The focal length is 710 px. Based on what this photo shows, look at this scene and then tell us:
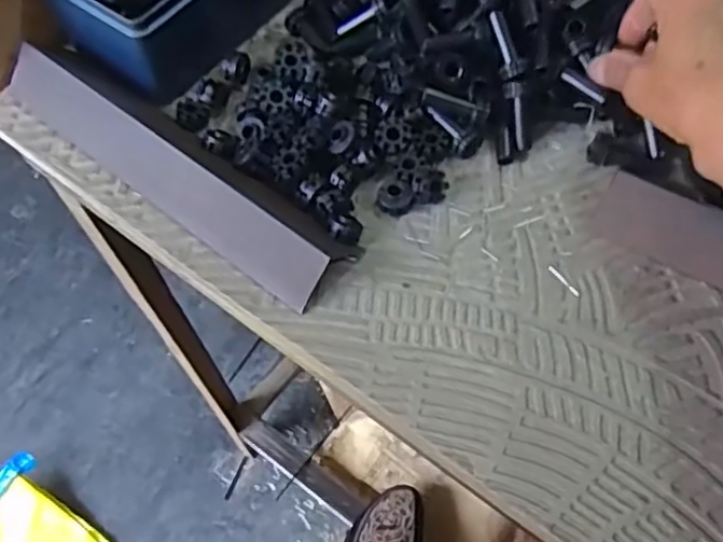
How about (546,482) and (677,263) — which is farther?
(677,263)

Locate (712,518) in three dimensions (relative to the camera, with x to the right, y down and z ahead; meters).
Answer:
(0.153, 0.108, 0.306)

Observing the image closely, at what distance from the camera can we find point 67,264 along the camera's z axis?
4.510 ft

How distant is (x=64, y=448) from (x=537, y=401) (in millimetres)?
1041

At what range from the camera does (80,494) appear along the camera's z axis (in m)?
1.124

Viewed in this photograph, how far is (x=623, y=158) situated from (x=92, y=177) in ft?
0.983

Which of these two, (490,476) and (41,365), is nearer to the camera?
(490,476)

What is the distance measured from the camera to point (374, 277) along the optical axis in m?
0.373

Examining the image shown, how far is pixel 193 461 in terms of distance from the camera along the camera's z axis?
116.0cm

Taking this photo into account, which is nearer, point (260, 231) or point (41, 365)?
point (260, 231)

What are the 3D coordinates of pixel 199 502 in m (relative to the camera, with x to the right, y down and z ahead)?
(-0.255, 0.370, 1.122)

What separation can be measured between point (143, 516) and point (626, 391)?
3.152 feet

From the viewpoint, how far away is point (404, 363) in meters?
0.347

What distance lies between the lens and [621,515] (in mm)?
308

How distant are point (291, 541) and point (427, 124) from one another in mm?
848

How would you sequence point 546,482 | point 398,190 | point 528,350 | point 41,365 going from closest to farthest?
point 546,482 → point 528,350 → point 398,190 → point 41,365

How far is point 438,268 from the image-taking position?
14.76 inches

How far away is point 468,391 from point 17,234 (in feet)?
4.383

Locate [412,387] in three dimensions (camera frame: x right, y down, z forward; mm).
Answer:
(25, 56, 340)

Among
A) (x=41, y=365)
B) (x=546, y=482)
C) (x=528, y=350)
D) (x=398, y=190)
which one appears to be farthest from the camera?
(x=41, y=365)

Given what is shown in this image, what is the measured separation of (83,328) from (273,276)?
1051 millimetres

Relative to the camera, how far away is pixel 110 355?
1.262 meters

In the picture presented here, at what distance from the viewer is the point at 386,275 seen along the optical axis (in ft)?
1.226
